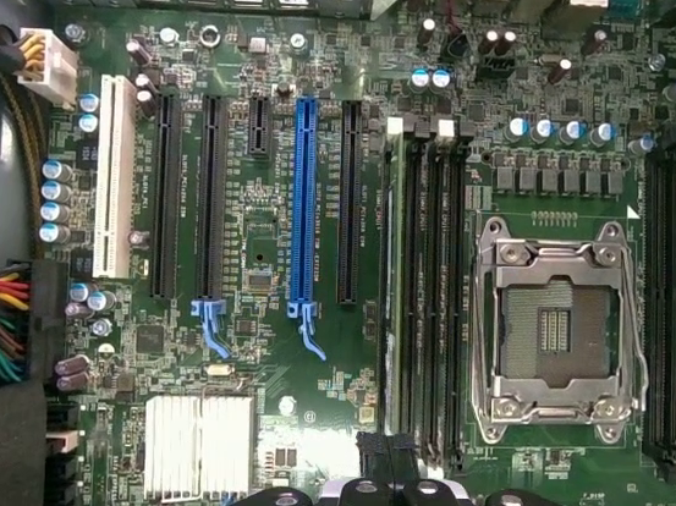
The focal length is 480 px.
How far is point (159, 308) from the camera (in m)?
0.215
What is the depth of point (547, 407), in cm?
21.8
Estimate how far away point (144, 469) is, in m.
0.202
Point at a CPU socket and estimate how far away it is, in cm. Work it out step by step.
Location: (553, 315)
Opposite edges: (558, 241), (558, 423)
Size in the image = 423 − 241 = 182 px
Real size ≈ 8.3 cm
Distance from the camera = focal length × real size ÷ size in the image = 480 × 8.3 ÷ 182 = 21.9 cm
